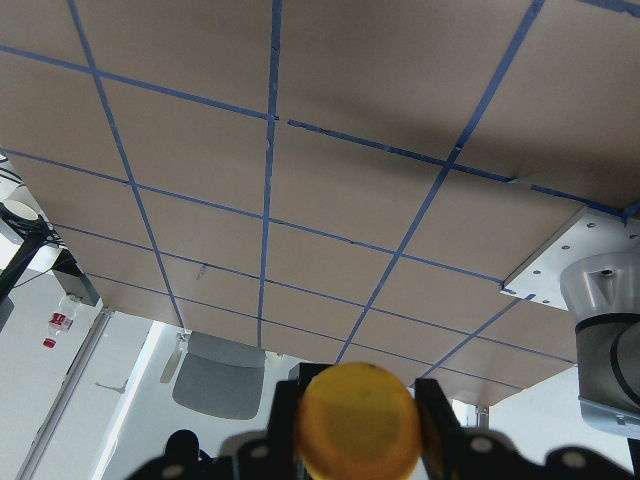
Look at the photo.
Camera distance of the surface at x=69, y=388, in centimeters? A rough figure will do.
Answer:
Looks like 128 cm.
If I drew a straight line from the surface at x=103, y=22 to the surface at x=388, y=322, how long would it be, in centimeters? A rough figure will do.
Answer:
Estimated: 80 cm.
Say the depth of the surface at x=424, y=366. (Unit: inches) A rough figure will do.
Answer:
49 in from the camera.
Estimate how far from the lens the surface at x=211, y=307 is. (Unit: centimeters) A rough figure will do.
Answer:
Depth: 123 cm.
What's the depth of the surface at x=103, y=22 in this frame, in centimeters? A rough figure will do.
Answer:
The surface at x=103, y=22 sits about 54 cm away.
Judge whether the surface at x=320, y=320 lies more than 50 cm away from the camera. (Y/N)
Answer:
Y
